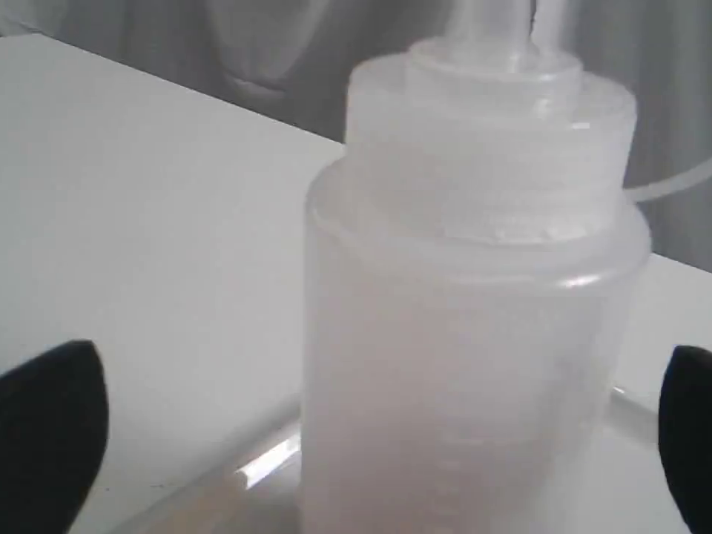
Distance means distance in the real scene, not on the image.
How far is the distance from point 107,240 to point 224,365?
14.5cm

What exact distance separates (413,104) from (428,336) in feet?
0.13

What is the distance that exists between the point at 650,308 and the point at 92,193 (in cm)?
37.0

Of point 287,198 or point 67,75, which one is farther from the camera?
point 67,75

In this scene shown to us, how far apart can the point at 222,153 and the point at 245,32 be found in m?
1.19

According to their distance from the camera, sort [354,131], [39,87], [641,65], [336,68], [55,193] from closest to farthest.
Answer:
[354,131] < [55,193] < [39,87] < [641,65] < [336,68]

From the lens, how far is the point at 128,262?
0.40m

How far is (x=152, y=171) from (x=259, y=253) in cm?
14.8

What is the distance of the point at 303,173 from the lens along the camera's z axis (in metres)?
0.53

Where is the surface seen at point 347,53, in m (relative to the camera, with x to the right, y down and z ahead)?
(-0.019, -0.464, 1.447)

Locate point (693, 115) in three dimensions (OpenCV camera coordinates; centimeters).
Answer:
(52.8, -23.7, 103.2)

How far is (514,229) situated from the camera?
0.365 feet

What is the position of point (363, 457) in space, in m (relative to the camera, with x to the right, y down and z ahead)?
(0.002, 0.039, 0.141)

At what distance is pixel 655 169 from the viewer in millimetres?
1103

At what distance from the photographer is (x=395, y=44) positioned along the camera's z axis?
1.35 meters

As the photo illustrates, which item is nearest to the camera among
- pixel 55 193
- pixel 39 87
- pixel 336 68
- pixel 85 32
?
pixel 55 193

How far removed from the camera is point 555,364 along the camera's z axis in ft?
0.39

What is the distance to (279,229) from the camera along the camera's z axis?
1.469 feet

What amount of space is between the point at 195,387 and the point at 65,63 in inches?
22.92

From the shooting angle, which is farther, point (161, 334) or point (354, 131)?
point (161, 334)

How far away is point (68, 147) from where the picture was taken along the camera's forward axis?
0.54m

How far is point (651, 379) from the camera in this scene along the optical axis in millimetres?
334

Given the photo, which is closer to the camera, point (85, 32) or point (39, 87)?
point (39, 87)
